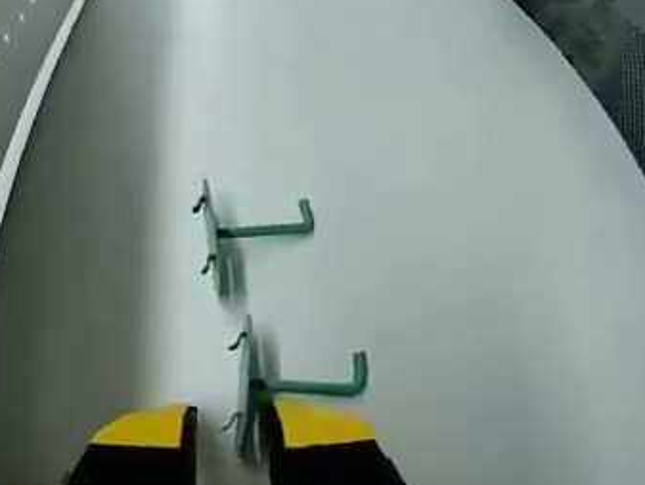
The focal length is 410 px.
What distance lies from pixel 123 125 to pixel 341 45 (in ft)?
0.430

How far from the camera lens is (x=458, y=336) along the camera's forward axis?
13.9cm

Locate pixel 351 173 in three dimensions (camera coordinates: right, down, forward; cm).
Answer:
(1.3, -2.9, 17.1)

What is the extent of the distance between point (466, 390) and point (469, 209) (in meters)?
0.073

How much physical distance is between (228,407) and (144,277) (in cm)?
6.1

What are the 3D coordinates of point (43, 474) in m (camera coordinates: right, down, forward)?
(-0.095, 0.090, 0.105)

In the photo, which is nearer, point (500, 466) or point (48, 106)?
point (500, 466)

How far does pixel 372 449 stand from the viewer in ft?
0.284

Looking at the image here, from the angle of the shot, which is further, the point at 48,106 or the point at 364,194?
the point at 48,106

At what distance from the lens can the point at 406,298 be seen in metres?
0.146

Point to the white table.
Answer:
(469,188)

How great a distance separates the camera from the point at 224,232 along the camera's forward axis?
5.80 inches

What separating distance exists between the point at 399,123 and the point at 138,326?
145 mm

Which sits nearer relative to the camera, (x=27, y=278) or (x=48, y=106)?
(x=27, y=278)

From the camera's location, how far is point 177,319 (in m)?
0.139

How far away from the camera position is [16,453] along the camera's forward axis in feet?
0.348

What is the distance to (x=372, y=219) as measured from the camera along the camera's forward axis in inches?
6.33

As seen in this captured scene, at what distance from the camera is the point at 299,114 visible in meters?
0.187
